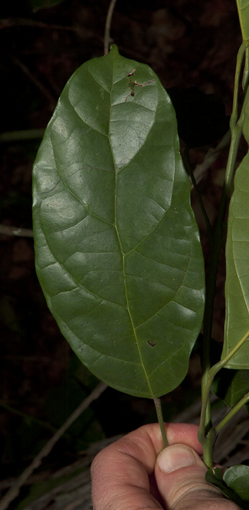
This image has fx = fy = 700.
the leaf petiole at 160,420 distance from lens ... 29.6 cm
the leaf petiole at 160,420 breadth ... 0.2 cm
